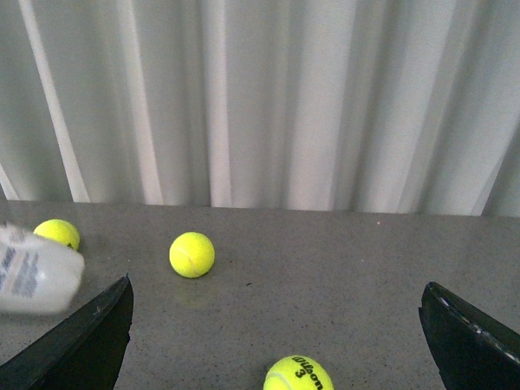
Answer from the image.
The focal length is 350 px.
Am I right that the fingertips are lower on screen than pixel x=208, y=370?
no
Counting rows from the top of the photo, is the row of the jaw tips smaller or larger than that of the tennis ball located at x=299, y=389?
smaller
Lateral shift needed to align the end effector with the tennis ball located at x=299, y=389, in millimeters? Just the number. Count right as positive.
+43
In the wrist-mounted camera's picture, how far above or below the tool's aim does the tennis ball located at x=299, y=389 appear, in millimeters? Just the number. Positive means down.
+226
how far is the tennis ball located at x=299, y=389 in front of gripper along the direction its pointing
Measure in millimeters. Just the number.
114
